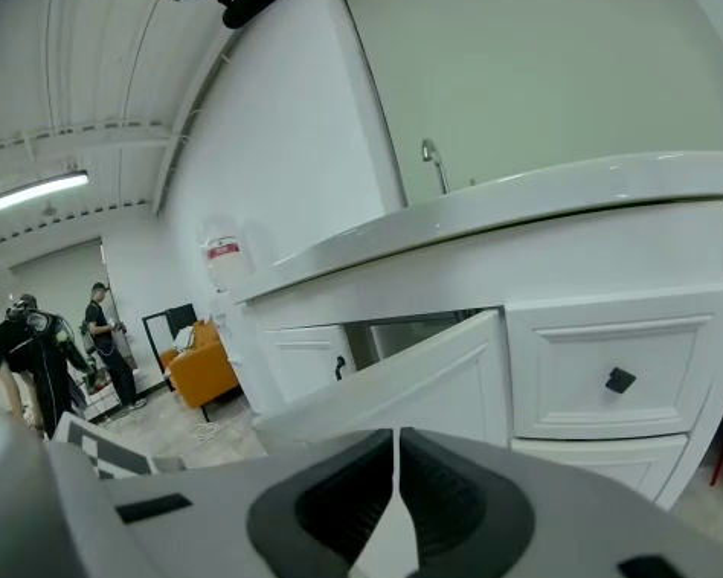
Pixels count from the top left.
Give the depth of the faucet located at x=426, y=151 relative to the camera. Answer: It's 21.7 inches away.
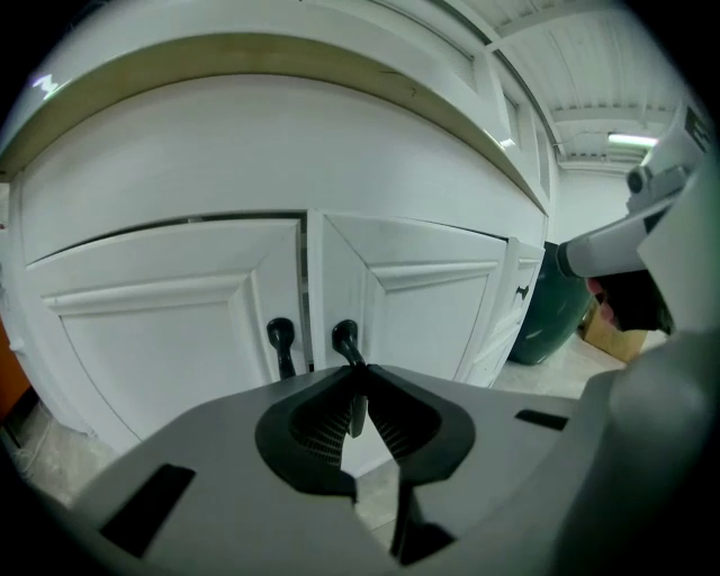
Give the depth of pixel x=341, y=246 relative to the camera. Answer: It's 4.5 inches away.
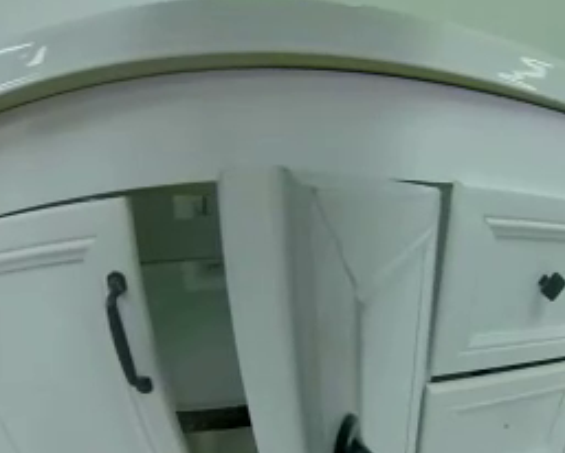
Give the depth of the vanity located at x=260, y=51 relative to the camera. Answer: It's 10.8 inches away.
